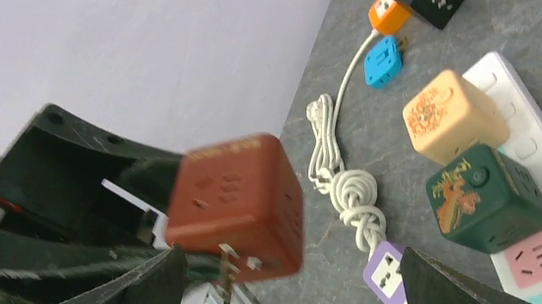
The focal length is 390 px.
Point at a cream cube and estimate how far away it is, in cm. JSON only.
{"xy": [452, 116], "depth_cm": 29.5}
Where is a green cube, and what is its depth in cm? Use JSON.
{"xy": [489, 206], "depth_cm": 24.7}
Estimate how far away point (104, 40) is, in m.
0.669
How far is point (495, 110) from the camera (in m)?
0.321
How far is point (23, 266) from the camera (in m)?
0.169
